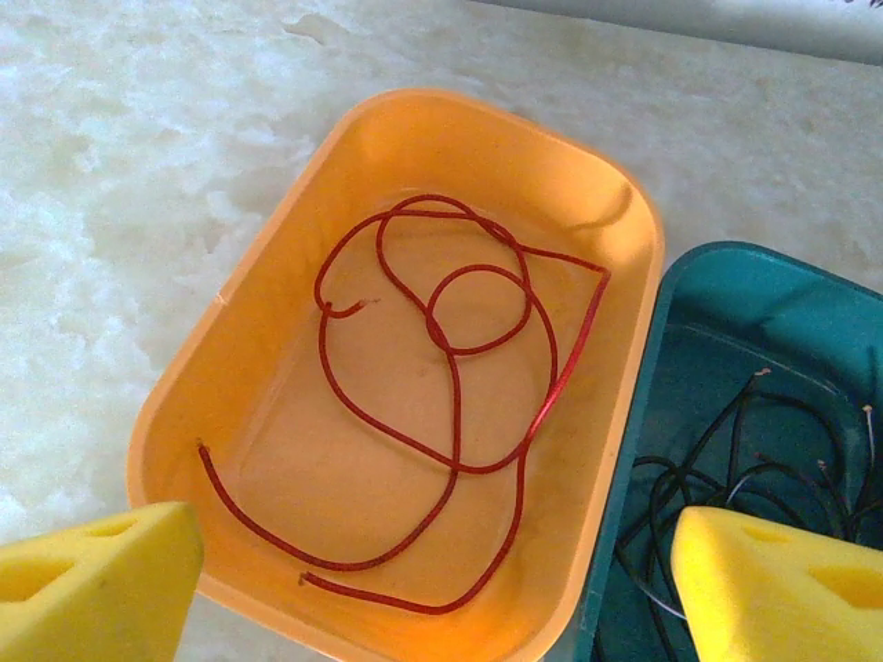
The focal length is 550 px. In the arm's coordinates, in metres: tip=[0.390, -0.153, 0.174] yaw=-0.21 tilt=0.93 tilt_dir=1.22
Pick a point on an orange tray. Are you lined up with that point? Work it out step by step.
Orange tray: pixel (262, 317)
Where the gripper would land if it went straight down: (366, 576)
Offset right in the image ≈ -0.054 m
Offset up in the image ≈ 0.102 m
Image right, in the arm's axes = (cos(yaw), sin(yaw)) = (cos(-0.21), sin(-0.21)) = (0.978, -0.208)
Image up, in the arm's axes = (-sin(yaw), cos(yaw)) = (0.208, 0.978)
Move = offset right × image right + offset up × image up = -0.054 × (0.978, -0.208) + 0.102 × (0.208, 0.978) = (-0.032, 0.111) m
Goal = tip + move = (0.390, -0.153) + (-0.032, 0.111) = (0.358, -0.042) m
Distance to move = √((-0.032)² + 0.111²) = 0.116 m
Lined up (within 0.02 m)? 0.116 ≥ 0.02, so no
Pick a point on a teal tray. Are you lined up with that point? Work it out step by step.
Teal tray: pixel (731, 317)
Where the gripper would land if it went straight down: (366, 576)
Offset right in the image ≈ 0.189 m
Offset up in the image ≈ 0.130 m
Image right, in the arm's axes = (cos(yaw), sin(yaw)) = (cos(-0.21), sin(-0.21)) = (0.978, -0.208)
Image up, in the arm's axes = (-sin(yaw), cos(yaw)) = (0.208, 0.978)
Move = offset right × image right + offset up × image up = 0.189 × (0.978, -0.208) + 0.130 × (0.208, 0.978) = (0.212, 0.088) m
Goal = tip + move = (0.390, -0.153) + (0.212, 0.088) = (0.602, -0.065) m
Distance to move = √(0.212² + 0.088²) = 0.230 m
Lined up (within 0.02 m)? 0.230 ≥ 0.02, so no
